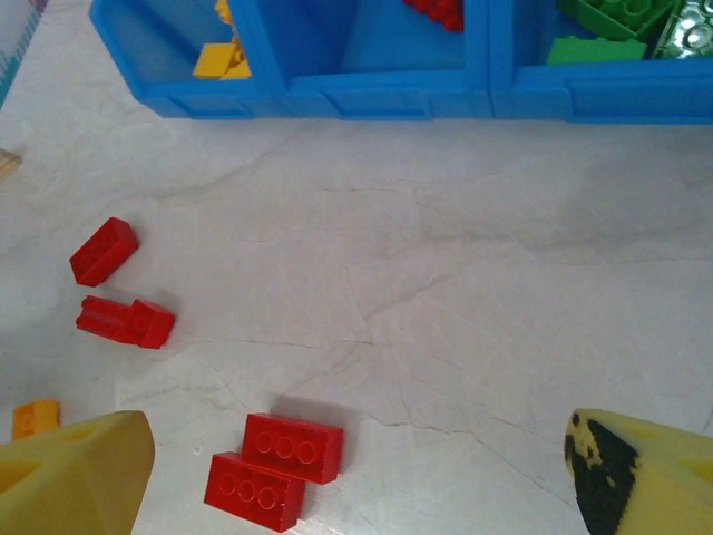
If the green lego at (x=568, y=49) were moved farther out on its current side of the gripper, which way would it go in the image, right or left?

right

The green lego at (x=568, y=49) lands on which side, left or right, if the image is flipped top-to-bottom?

right

